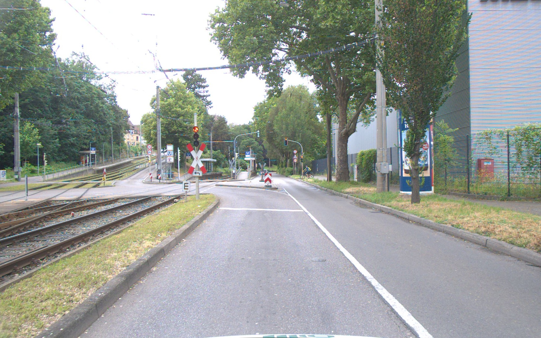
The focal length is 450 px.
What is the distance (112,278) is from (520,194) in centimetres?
1750

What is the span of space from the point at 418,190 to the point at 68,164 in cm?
6874

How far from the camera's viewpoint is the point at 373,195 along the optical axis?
21.1 m

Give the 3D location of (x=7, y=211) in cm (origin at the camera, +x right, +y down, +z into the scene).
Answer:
(-1017, 163, 1731)

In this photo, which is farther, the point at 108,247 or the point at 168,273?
the point at 108,247

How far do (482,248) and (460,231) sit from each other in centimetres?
153

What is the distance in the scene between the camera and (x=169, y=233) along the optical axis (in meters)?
9.16

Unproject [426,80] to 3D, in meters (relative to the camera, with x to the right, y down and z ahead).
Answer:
(5.05, -2.71, 15.14)

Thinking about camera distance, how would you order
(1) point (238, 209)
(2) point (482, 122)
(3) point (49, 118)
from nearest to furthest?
(1) point (238, 209) → (2) point (482, 122) → (3) point (49, 118)

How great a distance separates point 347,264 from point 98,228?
7.99 meters

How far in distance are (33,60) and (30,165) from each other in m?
28.3

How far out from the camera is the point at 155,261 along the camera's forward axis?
674 centimetres

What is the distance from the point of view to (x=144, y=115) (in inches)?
2876

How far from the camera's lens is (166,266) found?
22.1 ft

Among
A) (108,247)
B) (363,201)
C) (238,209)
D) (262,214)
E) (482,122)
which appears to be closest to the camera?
(108,247)

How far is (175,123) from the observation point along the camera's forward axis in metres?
69.5

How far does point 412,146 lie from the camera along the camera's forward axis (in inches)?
621

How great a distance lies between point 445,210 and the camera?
14.0m

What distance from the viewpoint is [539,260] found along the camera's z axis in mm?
7470

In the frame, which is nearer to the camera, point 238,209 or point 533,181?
point 238,209

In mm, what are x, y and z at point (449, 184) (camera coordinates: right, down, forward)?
(8666, 841, 22657)

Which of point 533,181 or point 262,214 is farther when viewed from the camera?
point 533,181

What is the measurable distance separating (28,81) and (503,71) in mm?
36547
